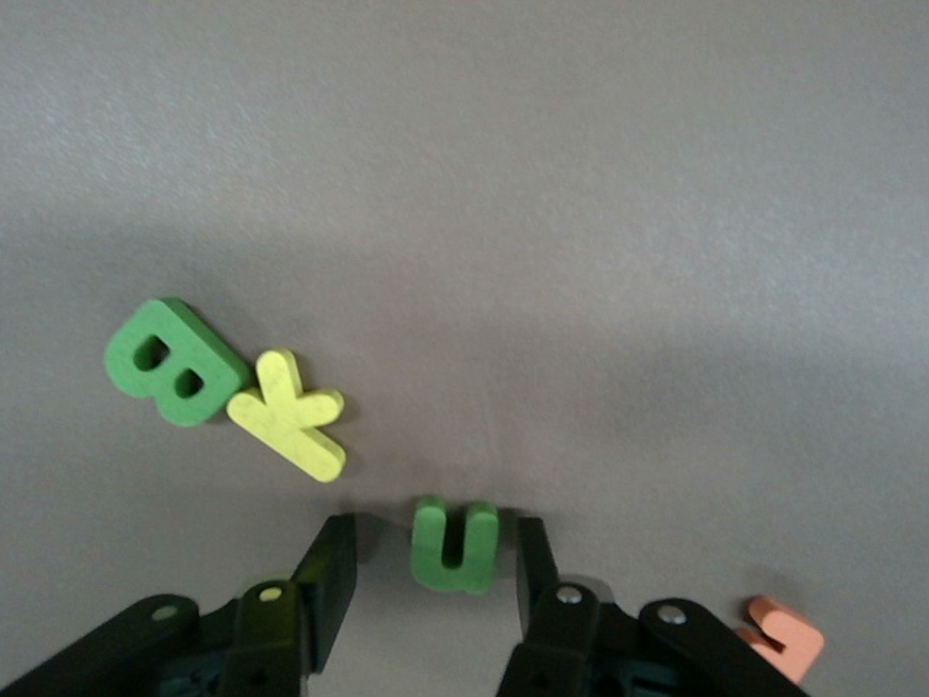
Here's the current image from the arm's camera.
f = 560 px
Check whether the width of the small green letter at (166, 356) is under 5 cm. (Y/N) Y
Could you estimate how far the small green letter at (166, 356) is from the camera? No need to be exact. About 0.15 m from the camera.
